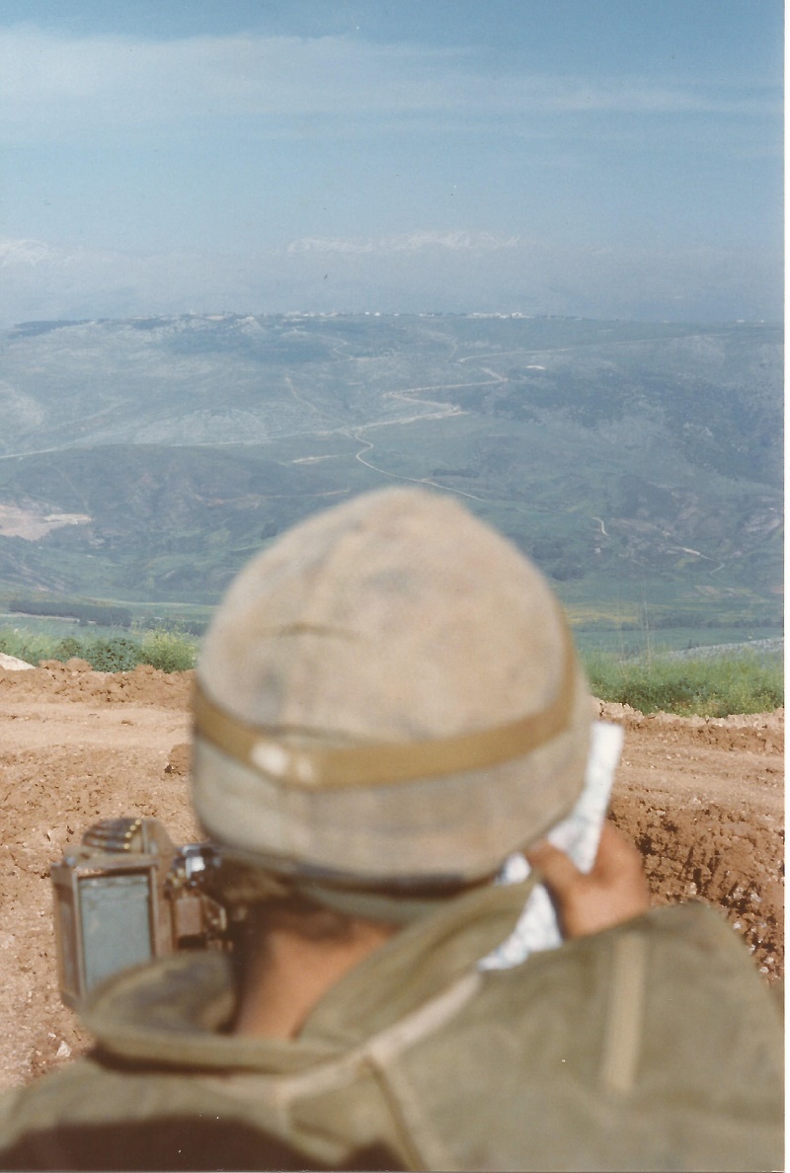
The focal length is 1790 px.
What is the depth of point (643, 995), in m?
1.182
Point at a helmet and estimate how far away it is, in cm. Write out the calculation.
Pixel: (386, 699)
Edges: (228, 854), (527, 562)
Span in the image = sqrt((527 - 228)**2 + (854 - 562)**2) = 418 px
Physical span ~ 26.1 cm
Depth = focal length * physical span / span in the image = 1790 * 26.1 / 418 = 111.8 cm
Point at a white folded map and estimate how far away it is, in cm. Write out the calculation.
Pixel: (567, 841)
Edges: (506, 968), (621, 729)
Span in the image = sqrt((621 - 506)**2 + (968 - 729)**2) = 265 px
Physical span ~ 22.7 cm
Depth = focal length * physical span / span in the image = 1790 * 22.7 / 265 = 153.3 cm
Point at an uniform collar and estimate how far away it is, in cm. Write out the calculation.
Pixel: (336, 1023)
Edges: (97, 1041), (512, 928)
Span in the image = sqrt((512 - 97)**2 + (1041 - 928)**2) = 430 px
Physical span ~ 27.9 cm
Depth = focal length * physical span / span in the image = 1790 * 27.9 / 430 = 116.1 cm
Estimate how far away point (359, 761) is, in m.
1.091
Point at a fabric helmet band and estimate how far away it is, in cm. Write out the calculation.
Pixel: (383, 754)
Edges: (197, 734), (566, 726)
Span in the image = sqrt((566 - 197)**2 + (734 - 726)**2) = 369 px
Physical span ~ 22.8 cm
Depth = focal length * physical span / span in the image = 1790 * 22.8 / 369 = 110.6 cm
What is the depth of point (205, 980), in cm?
132.2
